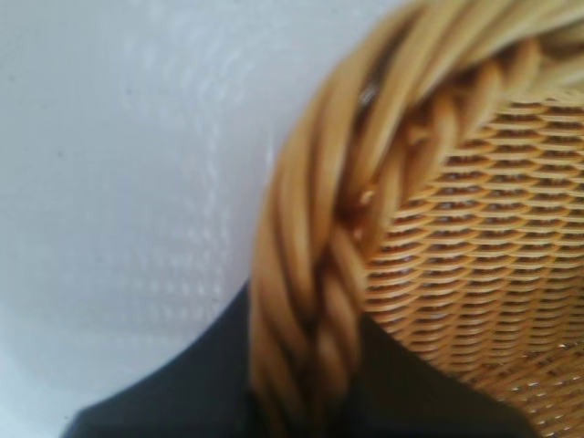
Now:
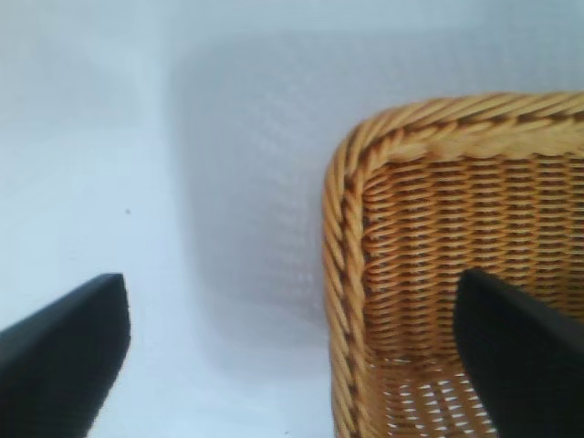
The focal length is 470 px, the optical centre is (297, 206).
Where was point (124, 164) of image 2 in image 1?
out of view
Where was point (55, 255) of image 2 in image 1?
out of view
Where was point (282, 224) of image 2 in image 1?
[177, 199]
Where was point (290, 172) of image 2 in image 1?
[196, 104]
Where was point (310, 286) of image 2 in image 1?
[224, 297]
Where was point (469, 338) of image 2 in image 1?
on the gripper
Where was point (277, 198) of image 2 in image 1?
[169, 153]
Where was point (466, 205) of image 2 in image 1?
[487, 180]
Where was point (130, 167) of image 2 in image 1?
out of view
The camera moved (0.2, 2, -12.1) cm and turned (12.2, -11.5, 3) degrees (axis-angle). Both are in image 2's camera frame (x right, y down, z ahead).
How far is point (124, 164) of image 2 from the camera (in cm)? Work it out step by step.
In image 1: out of view, so can't triangulate
Estimated depth ≈ 24.6 cm
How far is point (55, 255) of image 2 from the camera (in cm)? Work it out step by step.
In image 1: out of view, so can't triangulate
Estimated depth ≈ 24.9 cm
